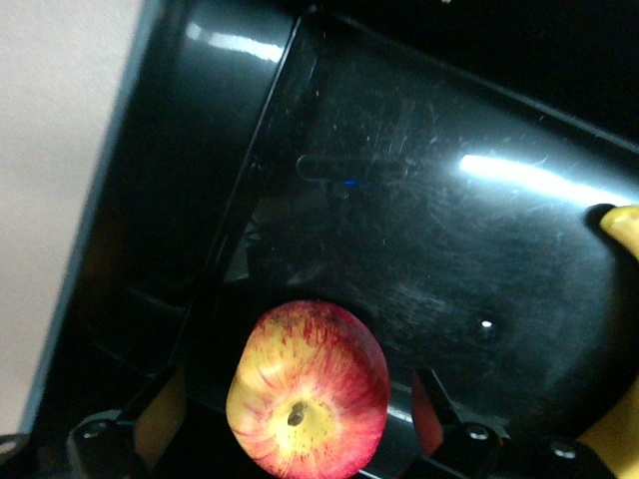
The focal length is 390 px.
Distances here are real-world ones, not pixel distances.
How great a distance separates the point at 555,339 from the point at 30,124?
0.986 feet

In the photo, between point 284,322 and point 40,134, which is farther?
point 40,134

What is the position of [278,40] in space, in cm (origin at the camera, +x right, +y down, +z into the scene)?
(-2.0, -9.1, 17.1)

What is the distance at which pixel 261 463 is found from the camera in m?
0.155

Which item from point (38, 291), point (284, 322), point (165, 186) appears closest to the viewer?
point (165, 186)

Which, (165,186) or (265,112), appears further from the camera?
(265,112)

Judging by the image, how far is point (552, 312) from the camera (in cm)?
19.7

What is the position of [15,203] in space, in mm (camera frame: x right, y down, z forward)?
(-173, -23, 216)

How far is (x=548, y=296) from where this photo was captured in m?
0.195

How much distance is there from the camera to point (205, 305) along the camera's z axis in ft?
0.693

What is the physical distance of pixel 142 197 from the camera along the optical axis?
122 millimetres

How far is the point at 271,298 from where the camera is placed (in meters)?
0.208

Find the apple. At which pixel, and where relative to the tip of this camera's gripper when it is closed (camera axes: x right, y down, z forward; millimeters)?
(311, 389), offset (6, -7, -19)

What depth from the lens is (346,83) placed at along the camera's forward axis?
0.184 meters

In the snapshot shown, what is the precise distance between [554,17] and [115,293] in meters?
0.168

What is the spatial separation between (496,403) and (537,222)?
3.95 inches

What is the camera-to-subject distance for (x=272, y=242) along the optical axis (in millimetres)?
202

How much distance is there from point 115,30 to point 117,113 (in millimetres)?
131
